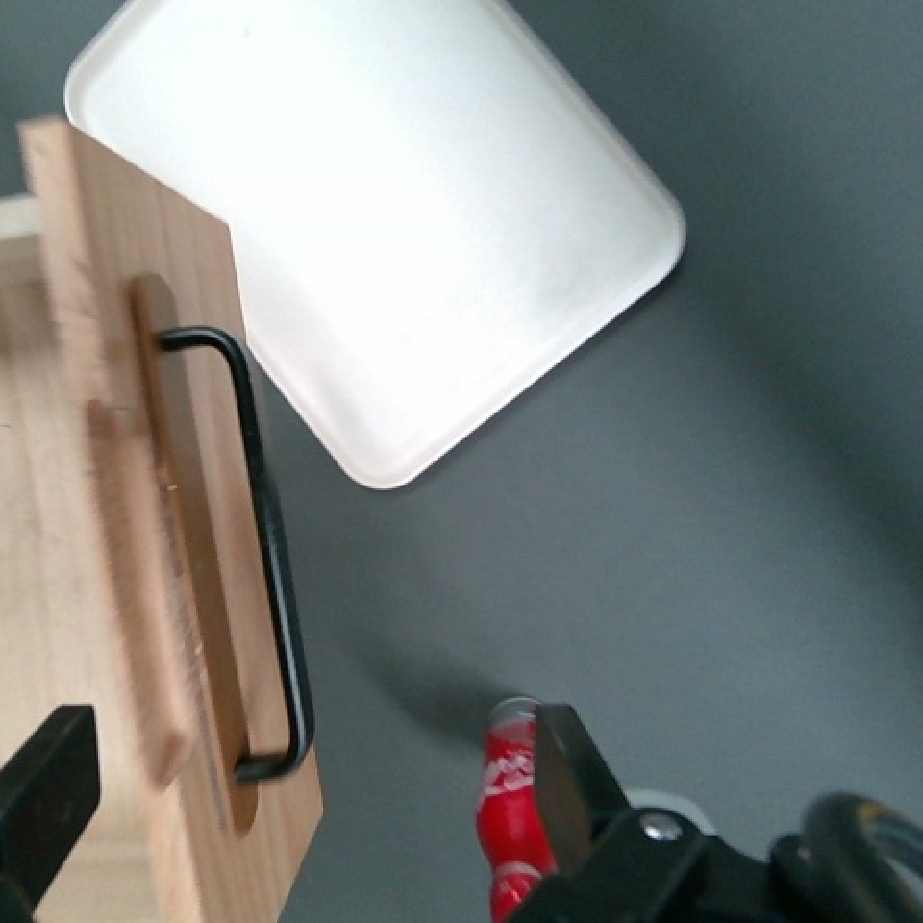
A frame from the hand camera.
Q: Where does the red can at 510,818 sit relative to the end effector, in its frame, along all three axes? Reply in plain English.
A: Shift 92 millimeters right, 169 millimeters down and 224 millimeters forward.
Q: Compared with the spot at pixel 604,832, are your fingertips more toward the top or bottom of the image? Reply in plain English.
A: The fingertips are closer to the top edge than the spot at pixel 604,832.
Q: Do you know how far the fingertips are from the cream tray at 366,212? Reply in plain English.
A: About 410 millimeters straight-line.
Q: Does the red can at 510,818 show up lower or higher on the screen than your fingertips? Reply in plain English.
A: In the shot, the red can at 510,818 appears lower than the fingertips.
